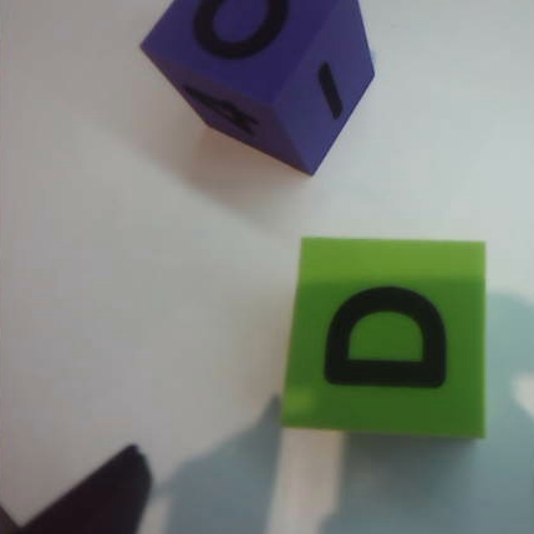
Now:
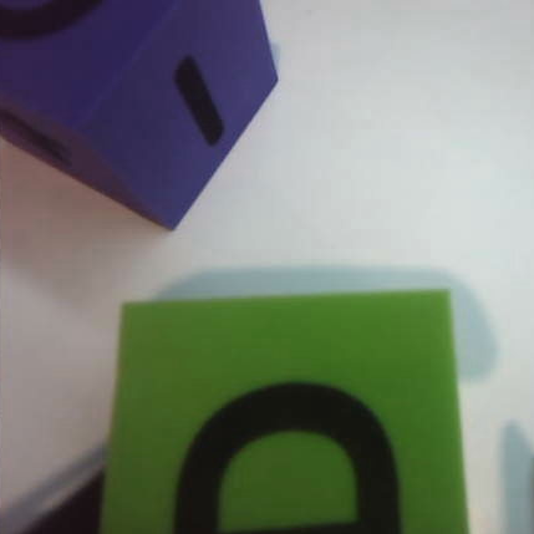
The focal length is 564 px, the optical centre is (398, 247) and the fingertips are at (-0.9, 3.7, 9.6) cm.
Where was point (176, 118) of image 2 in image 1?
[317, 101]
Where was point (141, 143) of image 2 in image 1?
[300, 115]
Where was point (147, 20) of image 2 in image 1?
[304, 42]
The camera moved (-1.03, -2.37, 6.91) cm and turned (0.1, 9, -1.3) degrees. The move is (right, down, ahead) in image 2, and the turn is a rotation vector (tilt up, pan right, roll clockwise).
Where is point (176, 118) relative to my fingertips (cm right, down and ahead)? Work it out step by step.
In image 1: (317, 101)
Lens distortion: small
Without the rotation = (317, 101) rotated by (-0.1, -9, 1.3) degrees = (227, 94)
Disparity in x = 227 - 176 = 51 px
Pixels from centre = 227 - 398 = -171 px
Depth = (focal length * move right - pixels from centre * move ahead) / disparity = (564 * (-1.03) - (-171) * 6.91) / 51 = (-580.92 - (-1181.61)) / 51 = 600.69 / 51 = 11.8 cm
Right of the camera = (x - centre x) * depth / focal length = (176 - 398) * 11.8 / 564 = -4.6 cm
Down from the camera = (y - centre y) * depth / focal length = (118 - 247) * 11.8 / 564 = -2.7 cm
Offset = (right, down, depth) - fingertips = (-4.6, -2.7, 11.8) - (-0.9, 3.7, 9.6) = (-3.7, -6.4, 2.2) cm
Between the fingers? no
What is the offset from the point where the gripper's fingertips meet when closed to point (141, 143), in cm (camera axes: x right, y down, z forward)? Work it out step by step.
In image 1: (300, 115)
Lens distortion: small
Without the rotation = (300, 115) rotated by (-0.1, -9, 1.3) degrees = (209, 107)
Disparity in x = 209 - 141 = 68 px
Pixels from centre = 209 - 398 = -189 px
Depth = (focal length * move right - pixels from centre * move ahead) / disparity = (564 * (-1.03) - (-189) * 6.91) / 68 = (-580.92 - (-1305.99)) / 68 = 725.07 / 68 = 10.7 cm
Right of the camera = (x - centre x) * depth / focal length = (141 - 398) * 10.7 / 564 = -4.9 cm
Down from the camera = (y - centre y) * depth / focal length = (143 - 247) * 10.7 / 564 = -2.0 cm
Offset = (right, down, depth) - fingertips = (-4.9, -2.0, 10.7) - (-0.9, 3.7, 9.6) = (-4.0, -5.7, 1.1) cm
Between the fingers? no
